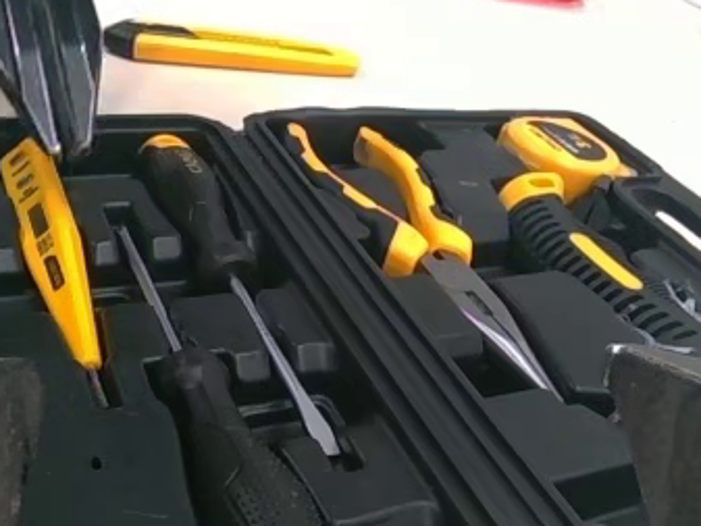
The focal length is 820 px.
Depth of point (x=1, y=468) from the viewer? approximately 81 millimeters
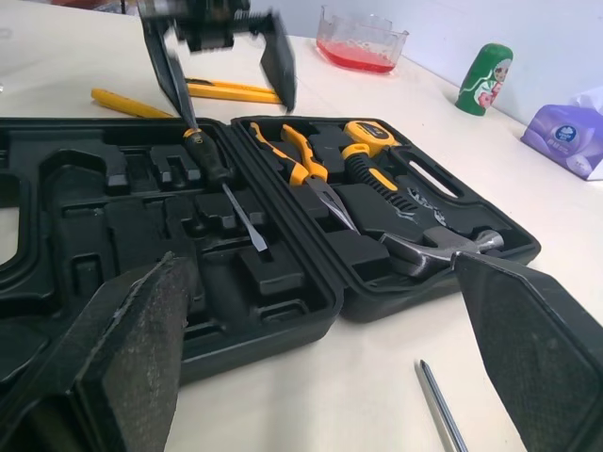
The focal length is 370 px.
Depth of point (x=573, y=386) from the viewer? approximately 58 millimeters
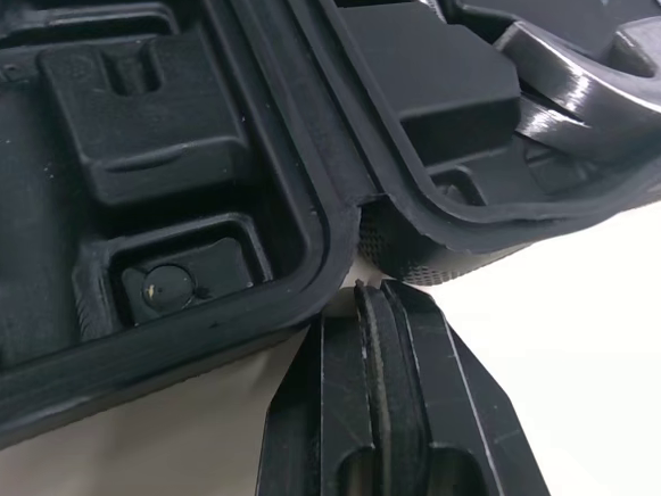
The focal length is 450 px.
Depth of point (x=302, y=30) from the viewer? approximately 89 millimeters
